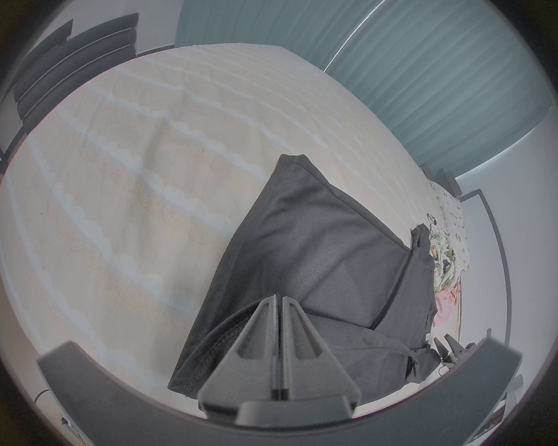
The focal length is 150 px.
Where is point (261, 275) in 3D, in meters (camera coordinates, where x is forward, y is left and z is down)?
(0.135, 0.016, 0.048)

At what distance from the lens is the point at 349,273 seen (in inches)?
7.05

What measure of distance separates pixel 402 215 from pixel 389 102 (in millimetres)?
1291

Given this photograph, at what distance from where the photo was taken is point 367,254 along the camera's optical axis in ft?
0.676

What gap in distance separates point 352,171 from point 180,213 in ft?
1.003

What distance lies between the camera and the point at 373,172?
33.7 centimetres

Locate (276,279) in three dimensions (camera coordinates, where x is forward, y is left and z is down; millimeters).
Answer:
(139, 2, 53)

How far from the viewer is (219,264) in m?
0.126

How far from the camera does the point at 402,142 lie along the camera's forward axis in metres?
1.108

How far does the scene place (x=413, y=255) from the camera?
0.908ft

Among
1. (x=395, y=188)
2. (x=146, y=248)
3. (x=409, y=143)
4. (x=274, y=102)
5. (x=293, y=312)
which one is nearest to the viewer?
(x=293, y=312)

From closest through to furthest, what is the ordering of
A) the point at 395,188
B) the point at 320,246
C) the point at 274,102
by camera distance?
the point at 320,246 → the point at 274,102 → the point at 395,188

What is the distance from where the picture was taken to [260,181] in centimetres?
17.5

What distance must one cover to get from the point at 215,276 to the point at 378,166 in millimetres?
483

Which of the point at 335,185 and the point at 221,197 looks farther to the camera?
the point at 335,185

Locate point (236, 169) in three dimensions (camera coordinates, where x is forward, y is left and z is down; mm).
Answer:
(167, 49, -63)

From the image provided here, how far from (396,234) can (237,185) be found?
348mm

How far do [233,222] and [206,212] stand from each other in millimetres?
28

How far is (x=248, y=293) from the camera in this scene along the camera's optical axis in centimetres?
12.4

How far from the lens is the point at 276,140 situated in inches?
8.45

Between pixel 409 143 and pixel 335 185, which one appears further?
pixel 409 143

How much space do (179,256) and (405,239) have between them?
44.8 centimetres

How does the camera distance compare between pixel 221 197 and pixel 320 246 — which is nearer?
pixel 221 197
